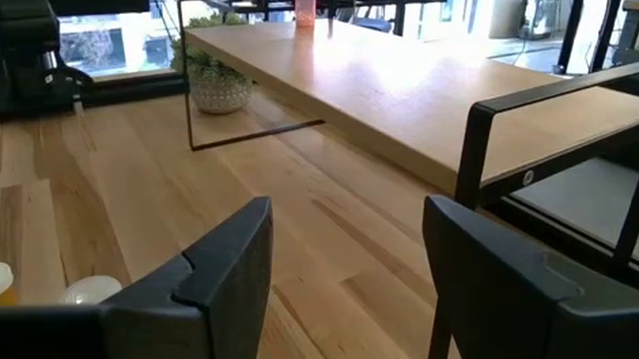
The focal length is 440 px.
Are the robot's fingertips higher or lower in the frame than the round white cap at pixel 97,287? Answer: The robot's fingertips are higher in the frame.
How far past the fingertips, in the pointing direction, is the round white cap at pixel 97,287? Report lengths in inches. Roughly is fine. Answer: Something like 4 in.
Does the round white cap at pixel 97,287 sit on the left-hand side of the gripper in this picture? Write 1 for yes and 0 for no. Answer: 1
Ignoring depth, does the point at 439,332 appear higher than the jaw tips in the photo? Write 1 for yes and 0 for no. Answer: 0.
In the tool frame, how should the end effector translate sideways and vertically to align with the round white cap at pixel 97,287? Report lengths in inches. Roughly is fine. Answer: Shift 5 in left and 4 in down.
